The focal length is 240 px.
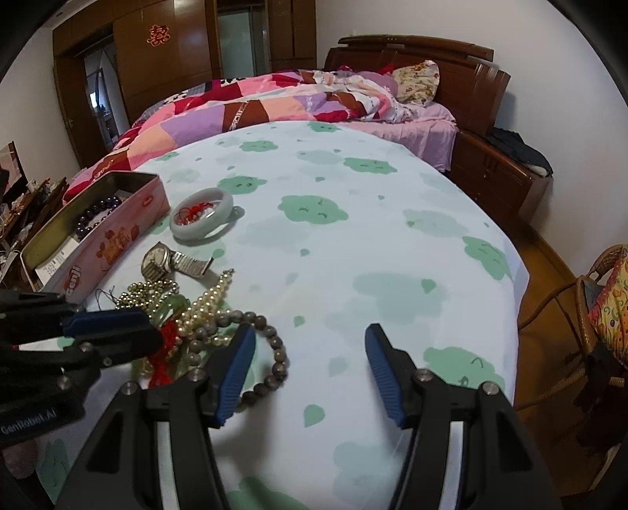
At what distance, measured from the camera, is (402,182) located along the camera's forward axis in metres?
0.26

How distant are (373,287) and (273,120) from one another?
2.894ft

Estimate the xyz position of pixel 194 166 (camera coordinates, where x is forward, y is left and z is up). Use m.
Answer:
(0.331, 0.179, 0.163)

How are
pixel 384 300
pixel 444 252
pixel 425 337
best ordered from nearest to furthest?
pixel 425 337 → pixel 384 300 → pixel 444 252

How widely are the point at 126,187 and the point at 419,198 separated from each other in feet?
1.33

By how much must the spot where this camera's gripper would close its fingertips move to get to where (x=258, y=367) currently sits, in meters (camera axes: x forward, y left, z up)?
(0.004, 0.030, -0.023)

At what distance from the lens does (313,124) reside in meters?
0.39

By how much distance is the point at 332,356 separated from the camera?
0.14 meters

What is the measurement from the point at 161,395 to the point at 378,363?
0.295 ft

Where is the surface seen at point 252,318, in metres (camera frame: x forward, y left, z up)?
(0.150, 0.034, -0.033)

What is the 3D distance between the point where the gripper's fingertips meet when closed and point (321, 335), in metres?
0.02

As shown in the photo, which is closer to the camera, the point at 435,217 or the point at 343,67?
the point at 435,217

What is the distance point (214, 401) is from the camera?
66 millimetres

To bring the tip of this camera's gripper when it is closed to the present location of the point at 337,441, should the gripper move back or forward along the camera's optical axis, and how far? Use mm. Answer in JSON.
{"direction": "back", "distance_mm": 30}

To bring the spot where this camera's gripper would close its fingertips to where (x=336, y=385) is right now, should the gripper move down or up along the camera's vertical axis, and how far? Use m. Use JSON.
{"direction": "down", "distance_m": 0.030}

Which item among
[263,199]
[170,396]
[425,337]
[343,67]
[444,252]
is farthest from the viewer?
[343,67]

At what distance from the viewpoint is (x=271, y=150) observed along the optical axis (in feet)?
1.11

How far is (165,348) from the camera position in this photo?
12.6 cm

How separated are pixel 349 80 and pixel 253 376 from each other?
4.816 feet

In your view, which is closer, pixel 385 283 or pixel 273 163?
pixel 385 283

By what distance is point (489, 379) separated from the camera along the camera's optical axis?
0.10 metres

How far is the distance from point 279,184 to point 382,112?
986 mm

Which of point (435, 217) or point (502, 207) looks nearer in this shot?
point (435, 217)

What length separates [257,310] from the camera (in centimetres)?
16.2

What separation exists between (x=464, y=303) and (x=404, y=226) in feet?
0.31

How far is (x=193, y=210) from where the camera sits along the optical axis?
24.0cm

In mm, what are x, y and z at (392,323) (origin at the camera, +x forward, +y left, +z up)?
(145, -55, -36)
